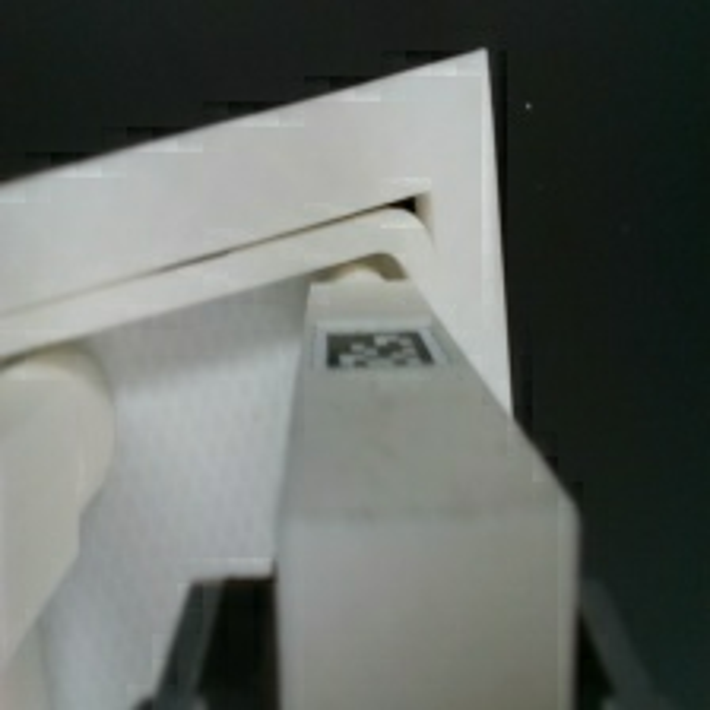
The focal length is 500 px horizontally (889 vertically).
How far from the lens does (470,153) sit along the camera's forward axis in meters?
0.152

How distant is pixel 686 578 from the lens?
0.664ft

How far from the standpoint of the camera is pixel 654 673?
0.673ft

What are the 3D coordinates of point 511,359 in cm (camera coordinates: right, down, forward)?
(5.7, 0.2, 18.8)

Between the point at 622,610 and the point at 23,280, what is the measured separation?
22.2 centimetres

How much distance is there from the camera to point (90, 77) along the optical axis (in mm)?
167

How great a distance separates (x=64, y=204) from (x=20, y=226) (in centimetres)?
1.3

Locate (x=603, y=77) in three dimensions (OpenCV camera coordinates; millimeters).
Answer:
(88, -55, 181)

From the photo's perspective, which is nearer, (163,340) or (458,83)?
(458,83)

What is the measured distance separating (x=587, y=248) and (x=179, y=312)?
5.85 inches

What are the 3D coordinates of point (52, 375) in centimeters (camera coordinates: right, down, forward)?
(-9.2, 0.4, 15.0)

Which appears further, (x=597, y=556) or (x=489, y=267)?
(x=597, y=556)

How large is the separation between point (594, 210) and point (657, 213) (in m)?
0.025

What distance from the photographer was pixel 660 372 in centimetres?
19.3

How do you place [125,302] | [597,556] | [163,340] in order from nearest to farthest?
[125,302] < [163,340] < [597,556]

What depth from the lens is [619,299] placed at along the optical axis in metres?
0.189

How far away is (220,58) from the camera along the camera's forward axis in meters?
0.170

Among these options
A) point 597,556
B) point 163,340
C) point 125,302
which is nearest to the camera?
point 125,302

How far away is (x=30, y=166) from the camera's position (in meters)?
0.168

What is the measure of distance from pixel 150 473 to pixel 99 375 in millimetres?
26

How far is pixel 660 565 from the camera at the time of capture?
0.201 meters

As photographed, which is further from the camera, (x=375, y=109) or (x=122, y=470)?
(x=122, y=470)

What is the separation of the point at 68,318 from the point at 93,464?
0.097 ft
